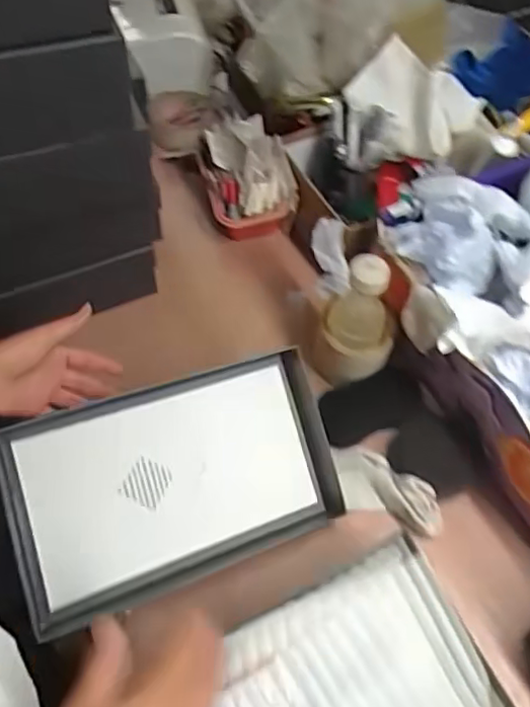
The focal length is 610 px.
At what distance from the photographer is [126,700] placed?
1.273 feet

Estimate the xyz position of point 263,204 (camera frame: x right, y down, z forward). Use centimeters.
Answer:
(0.1, -20.0, 78.7)

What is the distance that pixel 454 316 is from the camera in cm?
63.0

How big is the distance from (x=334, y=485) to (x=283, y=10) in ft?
2.140

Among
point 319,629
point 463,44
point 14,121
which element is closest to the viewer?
point 14,121

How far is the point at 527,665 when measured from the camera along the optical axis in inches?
24.29

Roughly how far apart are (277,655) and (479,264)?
0.444 meters

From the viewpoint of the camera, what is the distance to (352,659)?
1.727ft

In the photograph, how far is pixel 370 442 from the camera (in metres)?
0.710

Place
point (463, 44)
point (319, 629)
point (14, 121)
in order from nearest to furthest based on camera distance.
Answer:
point (14, 121) → point (319, 629) → point (463, 44)

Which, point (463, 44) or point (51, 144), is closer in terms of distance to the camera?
point (51, 144)

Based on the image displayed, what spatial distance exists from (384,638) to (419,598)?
0.145 feet

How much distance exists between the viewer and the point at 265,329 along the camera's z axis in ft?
2.760

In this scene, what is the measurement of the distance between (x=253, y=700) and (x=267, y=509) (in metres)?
0.177

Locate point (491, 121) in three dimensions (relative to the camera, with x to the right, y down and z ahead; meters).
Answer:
(0.332, -0.342, 0.848)

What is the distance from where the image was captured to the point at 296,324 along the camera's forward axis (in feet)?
2.745

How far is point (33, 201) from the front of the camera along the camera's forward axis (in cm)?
57.6

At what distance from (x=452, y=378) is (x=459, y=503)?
0.441 ft

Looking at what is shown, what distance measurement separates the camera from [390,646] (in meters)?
0.533

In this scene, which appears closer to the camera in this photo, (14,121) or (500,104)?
(14,121)

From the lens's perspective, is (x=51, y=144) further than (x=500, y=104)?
No

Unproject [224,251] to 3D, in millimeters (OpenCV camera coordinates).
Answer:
(-54, -147, 844)

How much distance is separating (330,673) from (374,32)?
731 millimetres
